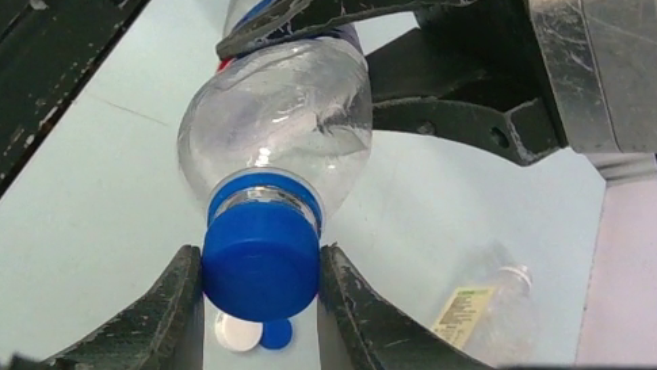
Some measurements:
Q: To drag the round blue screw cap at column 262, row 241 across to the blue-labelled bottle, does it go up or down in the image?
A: Up
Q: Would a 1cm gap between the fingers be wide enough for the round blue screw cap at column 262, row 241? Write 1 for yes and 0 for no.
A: 0
